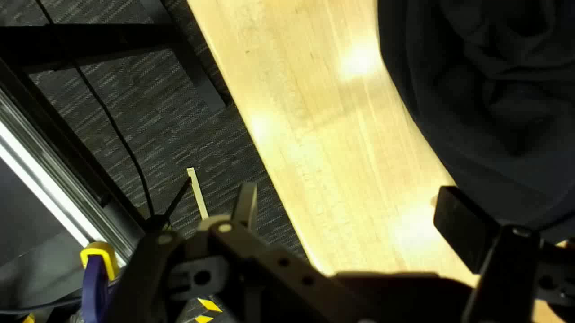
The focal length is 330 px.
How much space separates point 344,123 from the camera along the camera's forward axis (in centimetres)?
26.7

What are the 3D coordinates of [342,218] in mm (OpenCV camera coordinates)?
(51, 52, 302)

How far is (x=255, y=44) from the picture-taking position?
0.805 ft

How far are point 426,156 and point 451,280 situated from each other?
7.82 inches

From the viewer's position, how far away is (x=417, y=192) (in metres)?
0.29

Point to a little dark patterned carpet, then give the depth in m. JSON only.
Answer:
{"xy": [215, 148], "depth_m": 1.327}

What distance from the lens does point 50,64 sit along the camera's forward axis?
53.8cm

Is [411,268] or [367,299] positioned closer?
[367,299]

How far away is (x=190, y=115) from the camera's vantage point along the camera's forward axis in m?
1.27

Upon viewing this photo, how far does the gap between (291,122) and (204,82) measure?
1000 mm

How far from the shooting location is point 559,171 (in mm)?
214

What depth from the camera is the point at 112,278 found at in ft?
1.00

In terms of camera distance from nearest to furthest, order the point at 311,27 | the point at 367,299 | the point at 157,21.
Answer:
the point at 367,299, the point at 311,27, the point at 157,21

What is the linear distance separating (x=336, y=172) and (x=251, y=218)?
16.7 cm

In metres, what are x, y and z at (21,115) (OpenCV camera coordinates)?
(-0.221, -0.038, 0.274)

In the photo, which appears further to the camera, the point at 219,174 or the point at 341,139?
the point at 219,174

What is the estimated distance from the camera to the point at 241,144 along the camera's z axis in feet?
4.30

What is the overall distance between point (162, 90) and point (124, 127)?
0.23 m
